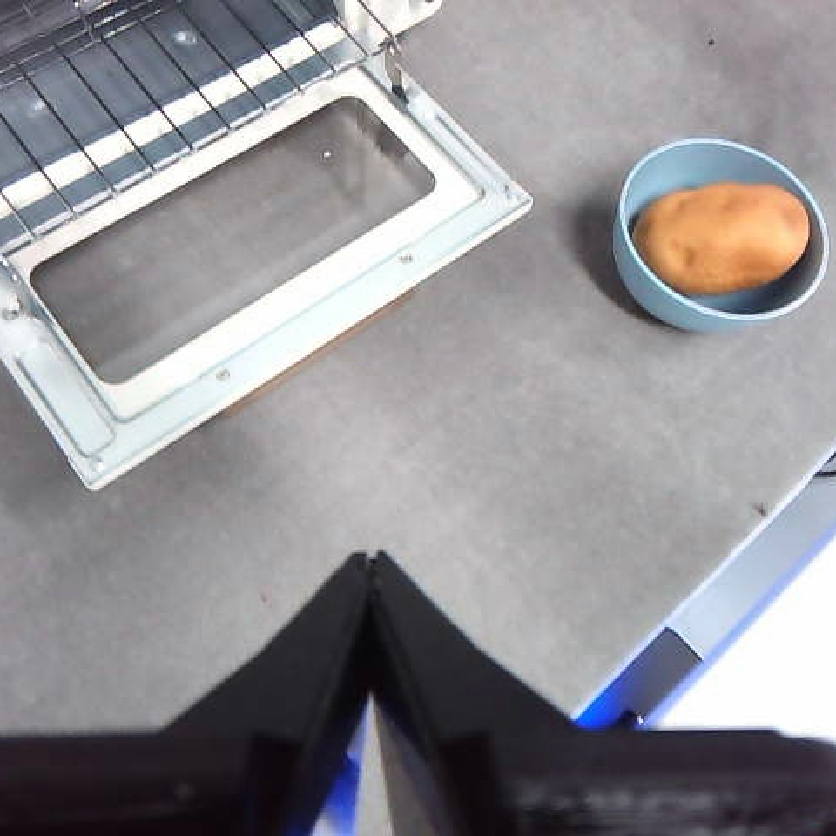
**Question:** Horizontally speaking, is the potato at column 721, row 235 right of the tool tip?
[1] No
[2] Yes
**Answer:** 2

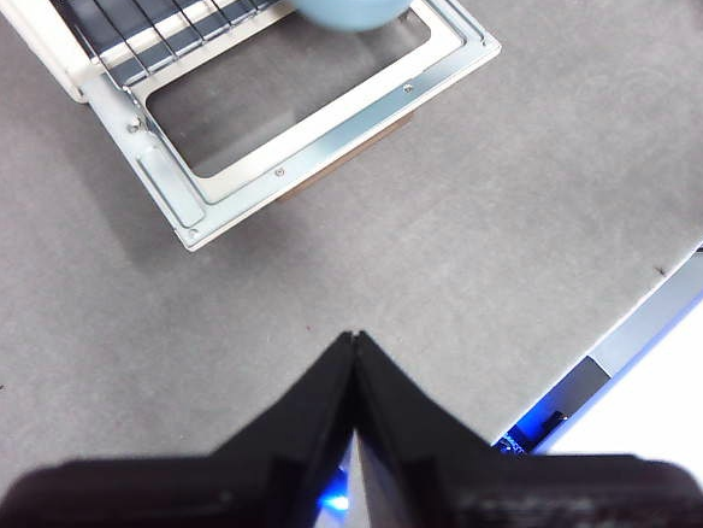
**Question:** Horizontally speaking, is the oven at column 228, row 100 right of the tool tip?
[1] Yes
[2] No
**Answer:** 2

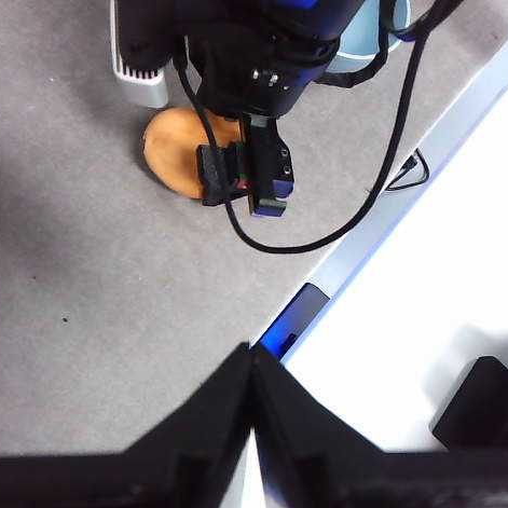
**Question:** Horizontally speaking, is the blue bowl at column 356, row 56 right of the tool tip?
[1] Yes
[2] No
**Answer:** 1

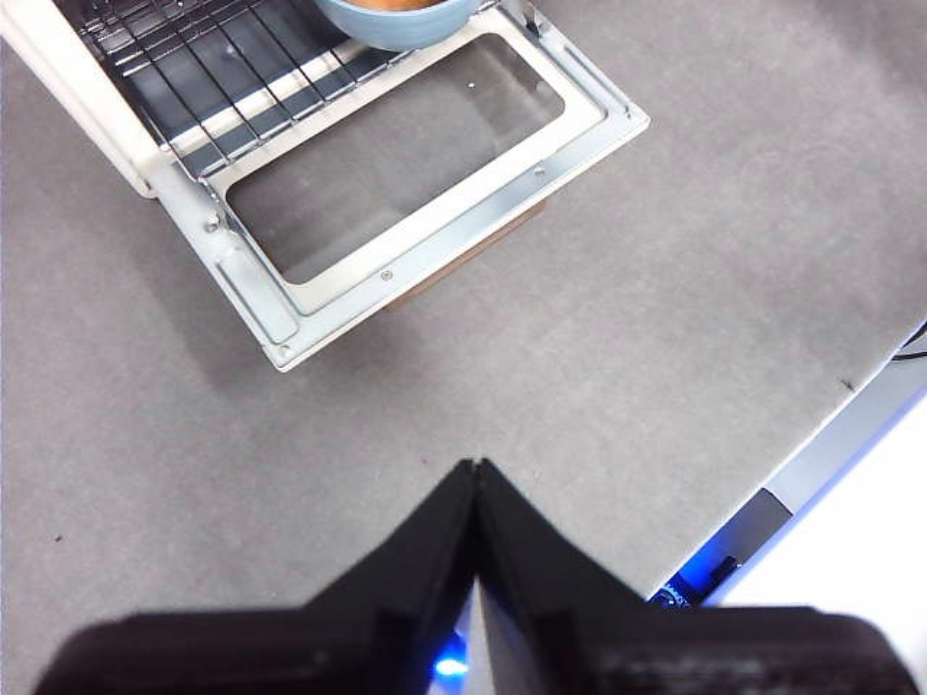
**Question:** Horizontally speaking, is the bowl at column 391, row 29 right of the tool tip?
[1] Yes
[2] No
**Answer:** 2

